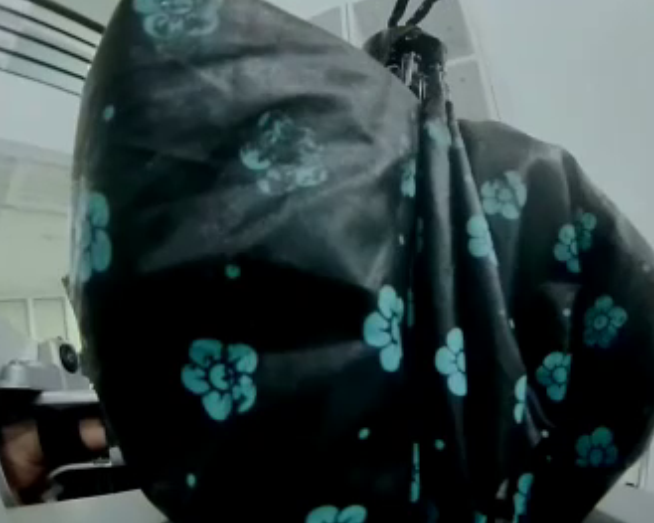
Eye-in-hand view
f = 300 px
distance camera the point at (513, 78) The point at (513, 78) sits about 71.2 cm away.
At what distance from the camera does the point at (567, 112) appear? 66.6 cm, roughly.
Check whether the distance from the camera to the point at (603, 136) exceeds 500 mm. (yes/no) yes
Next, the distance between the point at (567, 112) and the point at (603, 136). Roughly 12.5 cm.
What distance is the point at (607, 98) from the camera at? Looks like 60.8 cm.
